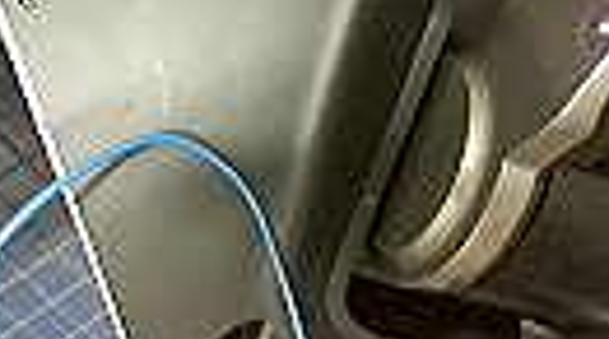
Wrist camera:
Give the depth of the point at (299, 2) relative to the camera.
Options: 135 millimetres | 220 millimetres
220 millimetres

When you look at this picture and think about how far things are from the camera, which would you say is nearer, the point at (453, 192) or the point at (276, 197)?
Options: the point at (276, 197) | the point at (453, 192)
the point at (453, 192)

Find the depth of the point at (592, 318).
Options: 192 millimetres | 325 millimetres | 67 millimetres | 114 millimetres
192 millimetres

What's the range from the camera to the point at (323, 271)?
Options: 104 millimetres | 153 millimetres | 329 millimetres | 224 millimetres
224 millimetres

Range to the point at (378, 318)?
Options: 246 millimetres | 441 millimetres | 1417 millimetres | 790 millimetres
246 millimetres

